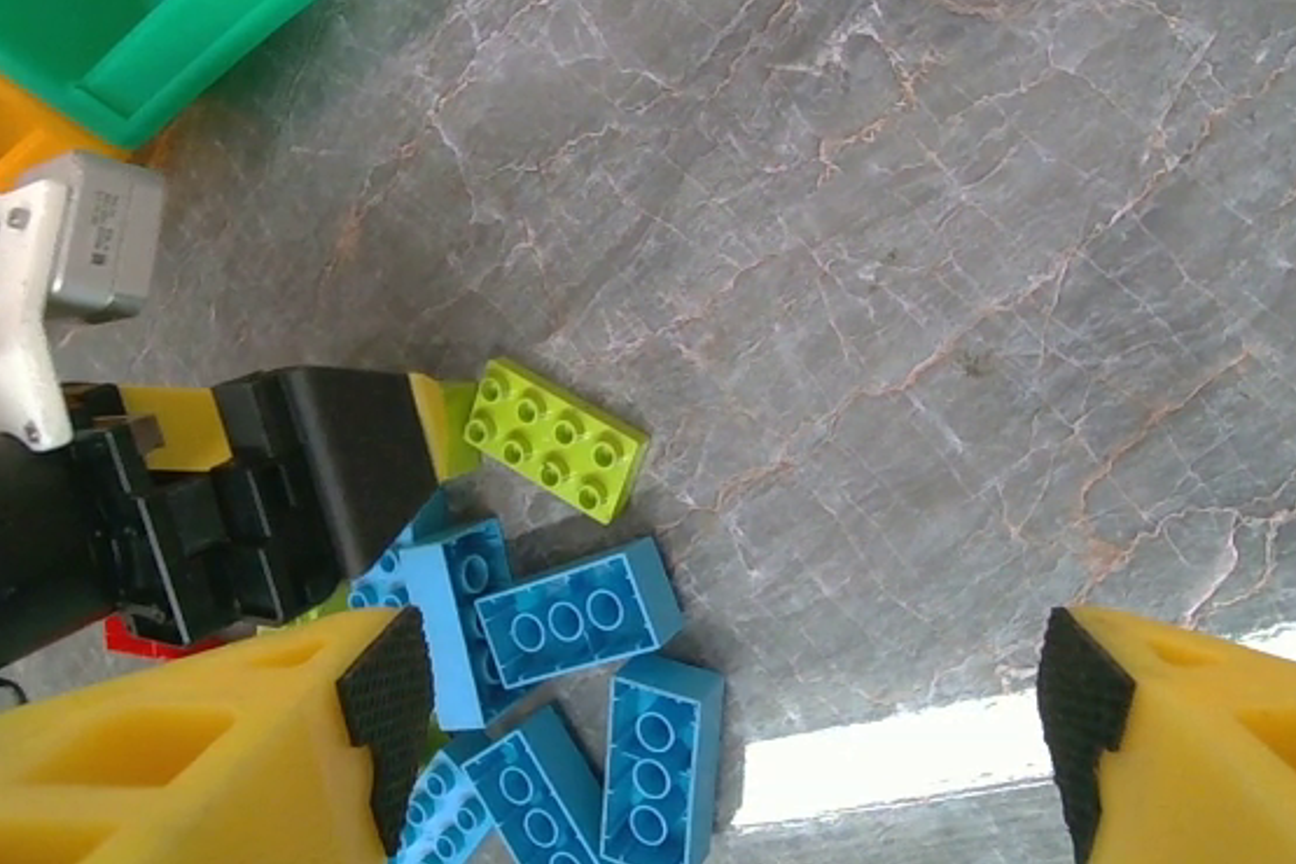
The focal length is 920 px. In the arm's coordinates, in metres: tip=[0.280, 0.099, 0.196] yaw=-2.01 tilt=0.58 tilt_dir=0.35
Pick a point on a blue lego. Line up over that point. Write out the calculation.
Blue lego: pixel (664, 704)
Going straight down, the gripper lands at: (1001, 394)
Offset right in the picture ≈ -0.099 m
Offset up in the picture ≈ -0.103 m
Picture right, in the arm's axes = (cos(yaw), sin(yaw)) = (cos(-2.01), sin(-2.01)) = (-0.425, -0.905)
Picture up, in the arm's axes = (-sin(yaw), cos(yaw)) = (0.905, -0.425)
Move = offset right · picture right + offset up · picture up = -0.099 · (-0.425, -0.905) + (-0.103) · (0.905, -0.425) = (-0.051, 0.133) m
New position = tip + move = (0.280, 0.099) + (-0.051, 0.133) = (0.229, 0.232) m
Distance to move = √((-0.051)² + 0.133²) = 0.142 m
Lined up already (within 0.02 m)? 0.142 ≥ 0.02, so no
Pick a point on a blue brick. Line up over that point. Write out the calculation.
Blue brick: pixel (596, 610)
Going straight down, the gripper lands at: (1001, 394)
Offset right in the picture ≈ -0.121 m
Offset up in the picture ≈ -0.074 m
Picture right, in the arm's axes = (cos(yaw), sin(yaw)) = (cos(-2.01), sin(-2.01)) = (-0.425, -0.905)
Picture up, in the arm's axes = (-sin(yaw), cos(yaw)) = (0.905, -0.425)
Move = offset right · picture right + offset up · picture up = -0.121 · (-0.425, -0.905) + (-0.074) · (0.905, -0.425) = (-0.016, 0.141) m
New position = tip + move = (0.280, 0.099) + (-0.016, 0.141) = (0.264, 0.240) m
Distance to move = √((-0.016)² + 0.141²) = 0.142 m
Lined up already (within 0.02 m)? 0.142 ≥ 0.02, so no
